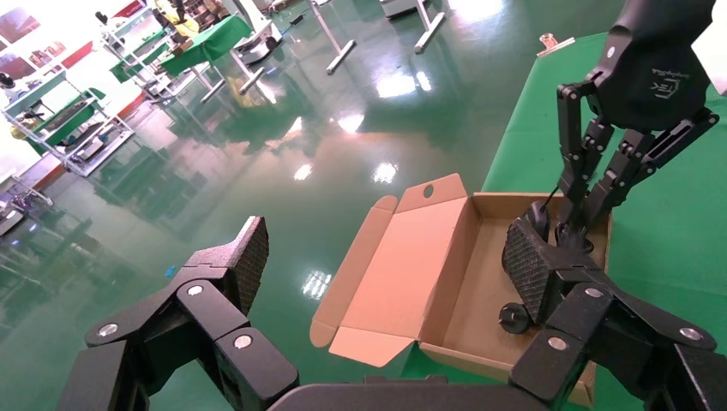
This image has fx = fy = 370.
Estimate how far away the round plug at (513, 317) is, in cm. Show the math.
Physical span ≈ 3.7 cm
Endpoints: (506, 304), (522, 334)
Apparent span = √((522 − 506)² + (334 − 304)²) = 34 px
Distance = focal length × physical span ÷ apparent span = 370 × 3.7 ÷ 34 = 40.3 cm
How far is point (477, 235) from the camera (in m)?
0.552
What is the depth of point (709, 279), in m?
0.381
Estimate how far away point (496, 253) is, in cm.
51.5
